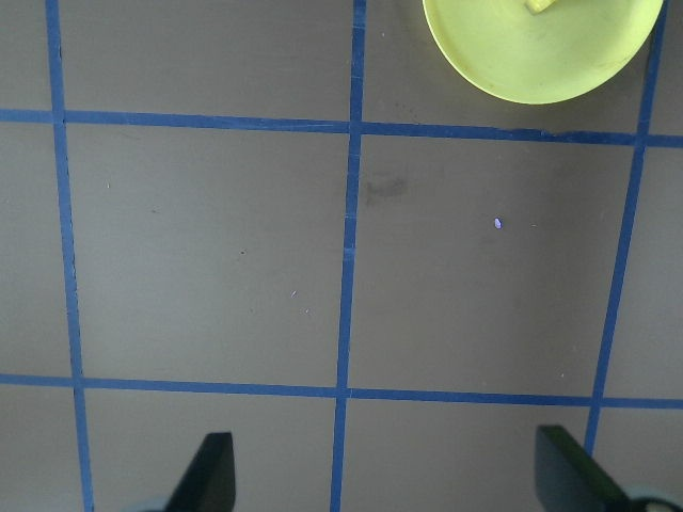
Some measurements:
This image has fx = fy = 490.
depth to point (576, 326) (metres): 0.445
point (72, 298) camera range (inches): 17.3
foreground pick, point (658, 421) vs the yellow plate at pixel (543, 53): yellow plate at pixel (543, 53)
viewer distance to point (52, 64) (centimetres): 39.5
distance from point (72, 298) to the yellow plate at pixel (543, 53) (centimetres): 44.9
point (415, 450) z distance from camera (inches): 18.7
